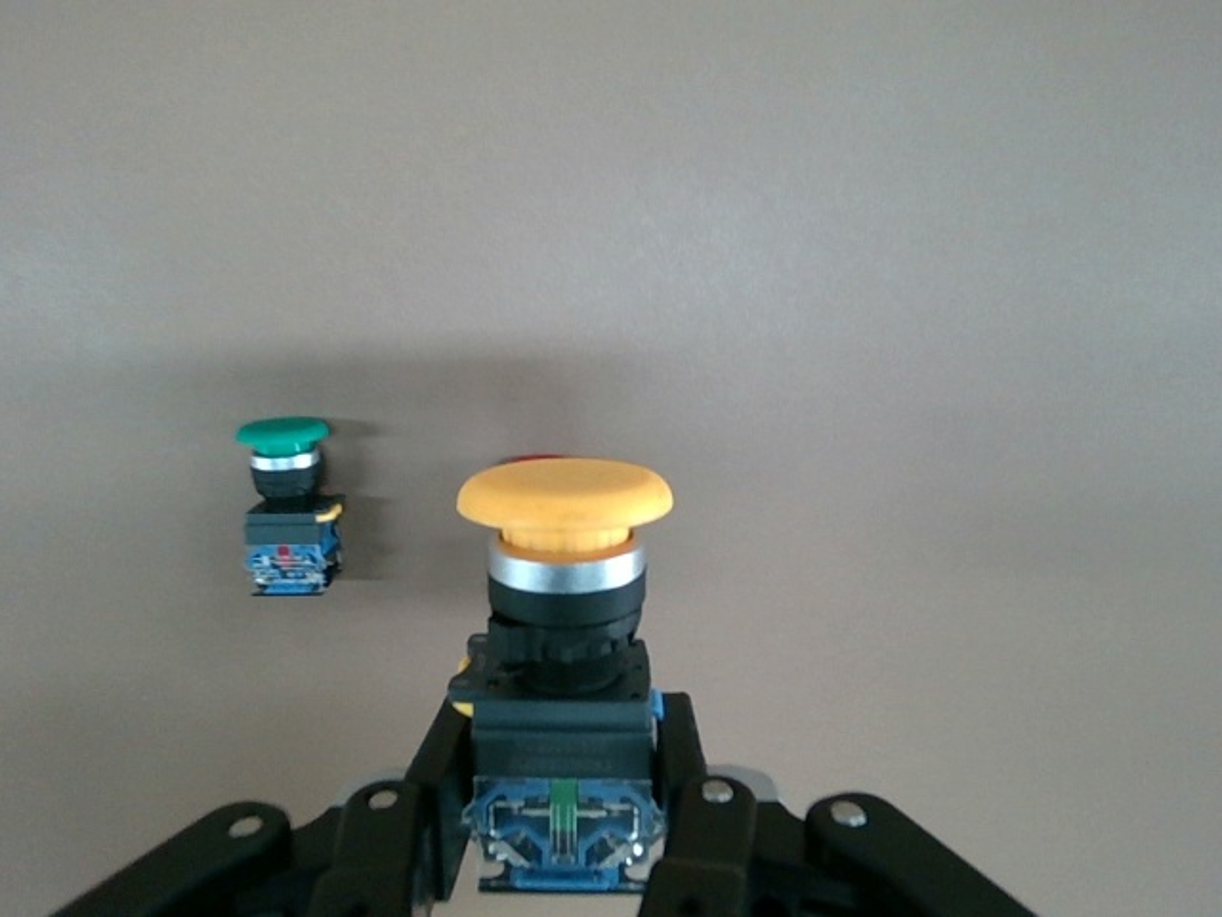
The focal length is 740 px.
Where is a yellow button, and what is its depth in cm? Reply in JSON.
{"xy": [548, 505], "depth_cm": 13.6}
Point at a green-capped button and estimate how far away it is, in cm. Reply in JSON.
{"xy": [277, 438], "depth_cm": 32.4}
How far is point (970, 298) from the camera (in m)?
0.354
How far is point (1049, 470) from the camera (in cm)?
37.3
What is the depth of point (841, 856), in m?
0.100
